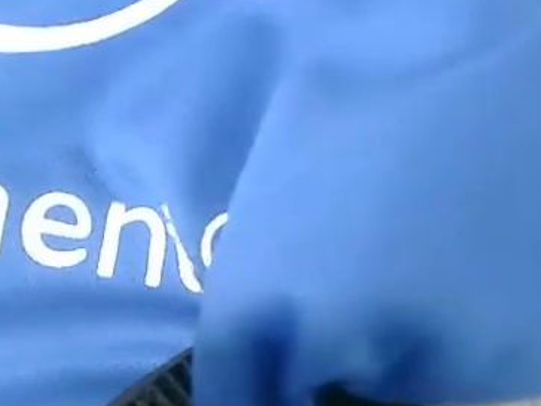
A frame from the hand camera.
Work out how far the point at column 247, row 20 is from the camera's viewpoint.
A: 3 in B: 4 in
B
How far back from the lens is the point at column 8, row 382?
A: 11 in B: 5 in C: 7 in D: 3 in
B
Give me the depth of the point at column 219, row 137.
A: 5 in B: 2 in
A
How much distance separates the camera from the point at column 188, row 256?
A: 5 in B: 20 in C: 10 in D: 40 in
A
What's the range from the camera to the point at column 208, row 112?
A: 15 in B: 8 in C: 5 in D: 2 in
C
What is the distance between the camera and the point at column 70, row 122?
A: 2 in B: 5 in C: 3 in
B
